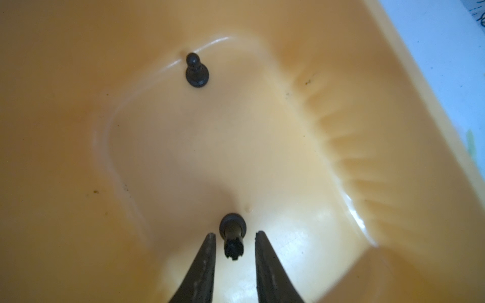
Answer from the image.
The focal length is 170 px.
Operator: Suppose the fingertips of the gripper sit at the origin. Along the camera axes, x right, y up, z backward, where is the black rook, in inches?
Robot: [0.0, 0.1, 0.1]
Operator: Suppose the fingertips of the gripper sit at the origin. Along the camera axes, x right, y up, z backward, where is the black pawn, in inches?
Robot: [-1.0, 3.8, -0.7]
